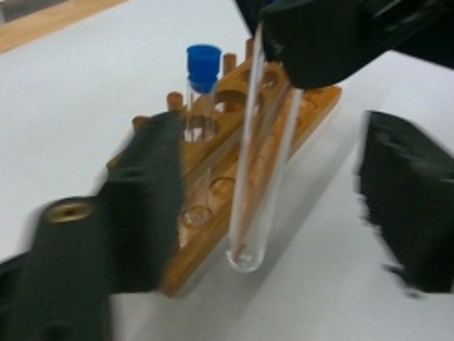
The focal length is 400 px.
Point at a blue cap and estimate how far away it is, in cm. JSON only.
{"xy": [202, 52], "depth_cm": 18.6}
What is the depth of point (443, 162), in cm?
7.7
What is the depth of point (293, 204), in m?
0.281
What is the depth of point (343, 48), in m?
0.088
